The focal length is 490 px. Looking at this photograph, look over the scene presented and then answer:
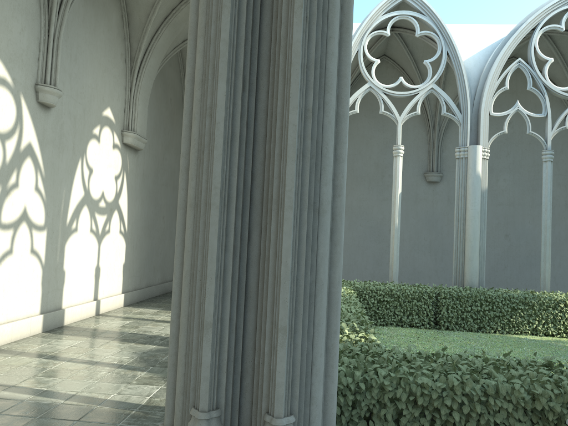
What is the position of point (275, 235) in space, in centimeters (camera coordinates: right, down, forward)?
(-5, 13, 278)

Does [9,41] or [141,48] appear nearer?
[9,41]

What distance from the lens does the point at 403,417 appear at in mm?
3232

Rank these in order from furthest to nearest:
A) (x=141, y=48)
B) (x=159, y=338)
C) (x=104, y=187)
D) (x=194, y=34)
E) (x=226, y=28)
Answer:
(x=141, y=48) → (x=104, y=187) → (x=159, y=338) → (x=194, y=34) → (x=226, y=28)

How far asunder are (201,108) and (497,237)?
14.1 meters

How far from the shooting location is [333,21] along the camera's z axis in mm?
2947

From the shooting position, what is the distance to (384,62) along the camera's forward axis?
15.7 meters

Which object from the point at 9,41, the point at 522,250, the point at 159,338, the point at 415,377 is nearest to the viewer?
the point at 415,377

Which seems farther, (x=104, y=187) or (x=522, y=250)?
(x=522, y=250)

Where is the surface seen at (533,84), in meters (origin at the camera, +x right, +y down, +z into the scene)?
(7.75, -4.01, 15.29)

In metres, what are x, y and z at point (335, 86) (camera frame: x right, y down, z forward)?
(0.31, -0.76, 2.96)

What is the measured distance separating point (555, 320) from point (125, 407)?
8665 mm

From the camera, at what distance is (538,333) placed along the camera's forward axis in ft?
32.3

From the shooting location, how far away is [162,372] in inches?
246

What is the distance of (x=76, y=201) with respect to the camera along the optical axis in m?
9.34

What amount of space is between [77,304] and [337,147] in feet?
26.8

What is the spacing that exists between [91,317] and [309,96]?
8.64m

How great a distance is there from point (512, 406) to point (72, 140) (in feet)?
27.7

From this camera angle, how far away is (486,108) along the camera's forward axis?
1118cm

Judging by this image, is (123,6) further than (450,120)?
No

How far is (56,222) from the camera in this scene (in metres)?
8.68

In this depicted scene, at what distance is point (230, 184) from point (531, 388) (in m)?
2.35

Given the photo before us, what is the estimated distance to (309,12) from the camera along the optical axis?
2.84 m
